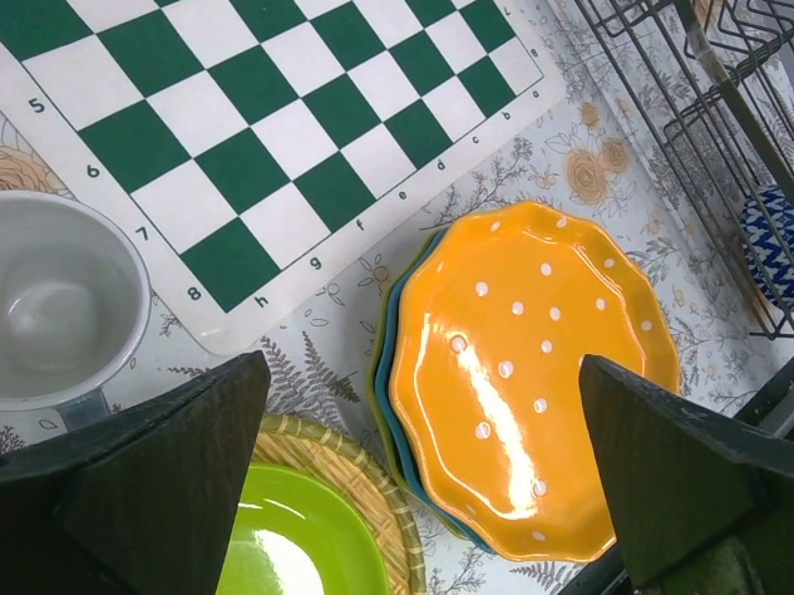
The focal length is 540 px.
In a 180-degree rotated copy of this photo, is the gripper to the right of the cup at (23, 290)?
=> no
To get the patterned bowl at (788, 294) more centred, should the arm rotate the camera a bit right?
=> yes
